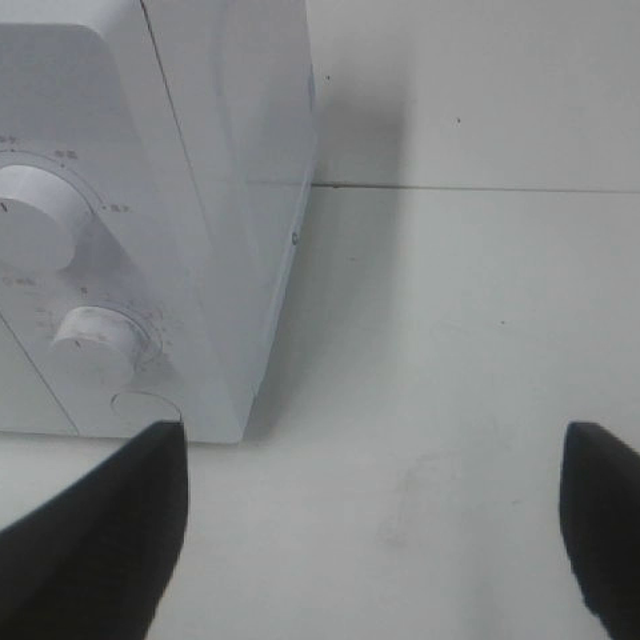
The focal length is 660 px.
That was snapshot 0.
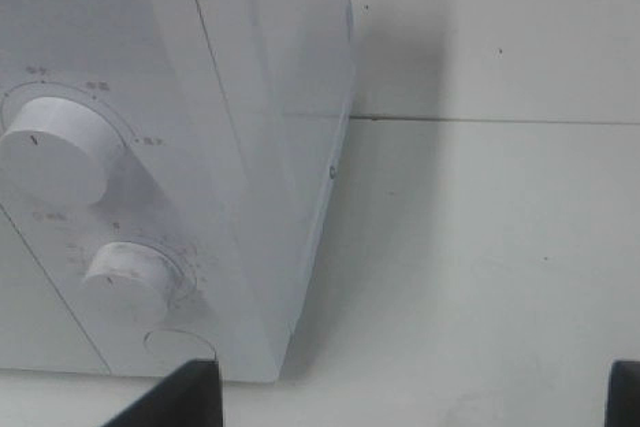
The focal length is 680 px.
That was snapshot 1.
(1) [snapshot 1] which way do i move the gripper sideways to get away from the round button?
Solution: Right
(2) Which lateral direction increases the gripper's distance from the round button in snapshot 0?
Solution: Right
